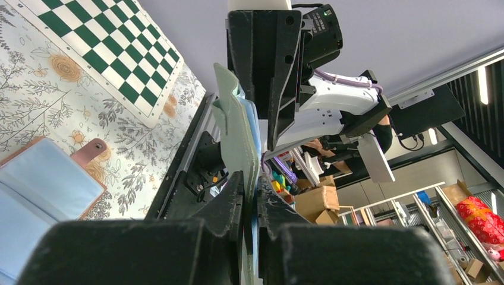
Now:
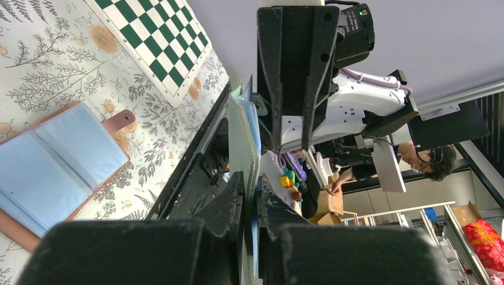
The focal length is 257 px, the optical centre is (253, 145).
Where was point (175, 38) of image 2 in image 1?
[143, 57]
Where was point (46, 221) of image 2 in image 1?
[14, 271]
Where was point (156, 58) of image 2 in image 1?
[125, 80]
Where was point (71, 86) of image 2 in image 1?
[32, 121]
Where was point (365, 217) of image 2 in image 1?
[361, 209]
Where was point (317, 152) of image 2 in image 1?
[305, 152]
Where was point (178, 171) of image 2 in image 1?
[161, 193]
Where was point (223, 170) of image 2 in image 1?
[209, 185]
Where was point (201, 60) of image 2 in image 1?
[174, 76]
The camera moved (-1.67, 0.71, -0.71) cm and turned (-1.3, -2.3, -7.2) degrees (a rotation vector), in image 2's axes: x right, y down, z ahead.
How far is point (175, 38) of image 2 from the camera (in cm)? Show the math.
In image 1: (143, 57)
Lens distortion: small
Without the rotation = (143, 57) rotated by (1.3, 2.3, 7.2) degrees = (166, 39)
Shift in x = 166 − 175 = -9 px, too small to triangulate
Depth by eye ≈ 58.9 cm
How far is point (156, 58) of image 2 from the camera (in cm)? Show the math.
In image 1: (125, 80)
Lens distortion: small
Without the rotation = (125, 80) rotated by (1.3, 2.3, 7.2) degrees = (146, 60)
Shift in x = 146 − 156 = -10 px
Pixels from centre = 146 − 253 = -107 px
Depth = (focal length × move right − pixels from centre × move ahead) / shift = (257 × (-1.67) − (-107) × (-0.71)) / (-10) = (-429.19 − 75.97) / (-10) = -505.16 / (-10) = 50.5 cm
